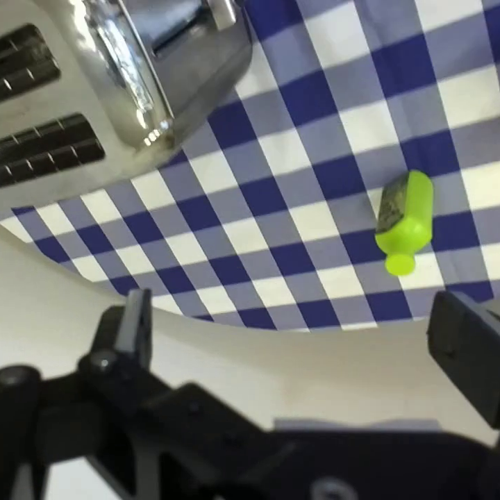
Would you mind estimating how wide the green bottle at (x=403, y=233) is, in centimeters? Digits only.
4.4
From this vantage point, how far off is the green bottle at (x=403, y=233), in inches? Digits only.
16.1
